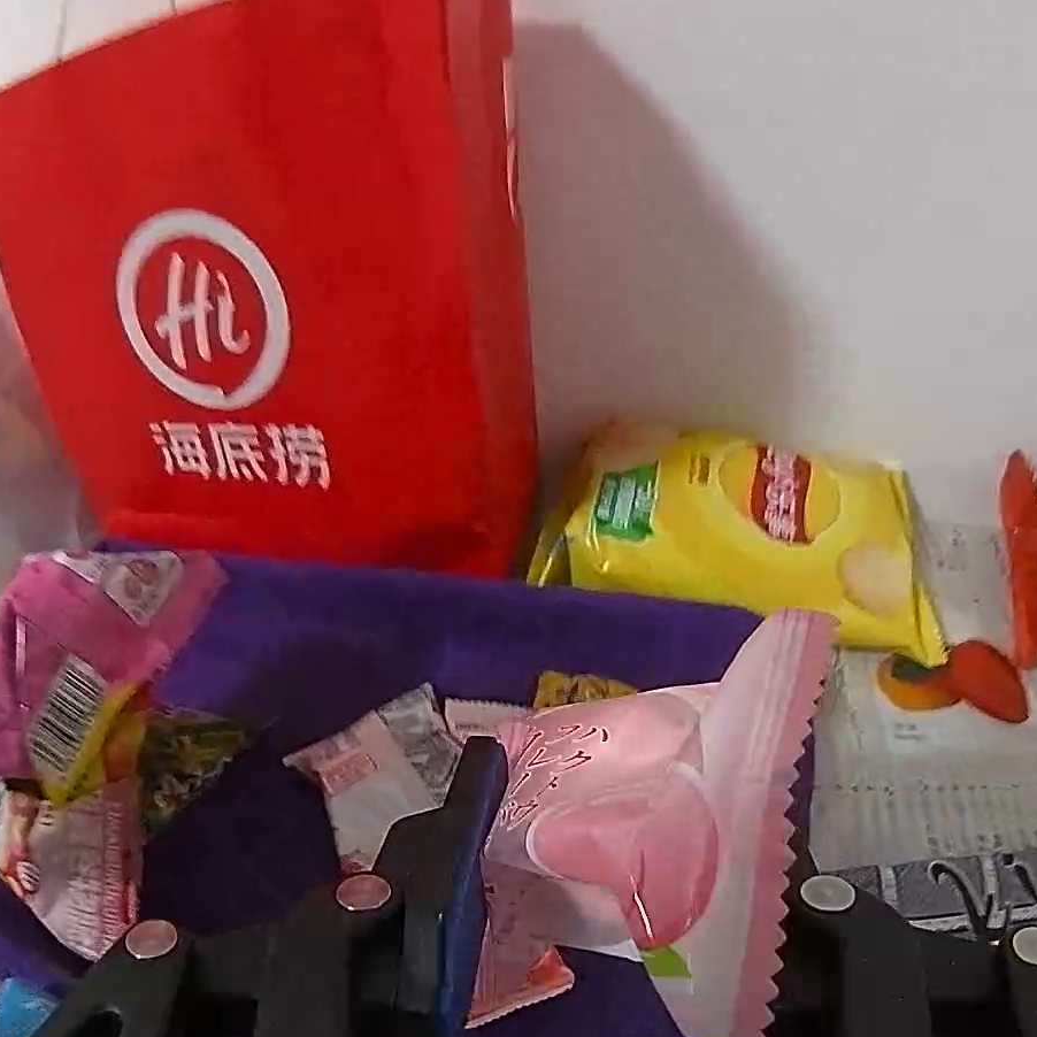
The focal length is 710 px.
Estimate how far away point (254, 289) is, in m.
0.213
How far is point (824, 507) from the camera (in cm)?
32.0
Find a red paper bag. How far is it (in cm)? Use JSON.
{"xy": [284, 281], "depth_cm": 21.1}
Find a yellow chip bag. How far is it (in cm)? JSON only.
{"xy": [755, 522], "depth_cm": 31.0}
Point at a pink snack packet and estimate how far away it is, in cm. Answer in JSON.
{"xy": [652, 821], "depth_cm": 8.1}
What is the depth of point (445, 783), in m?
0.233
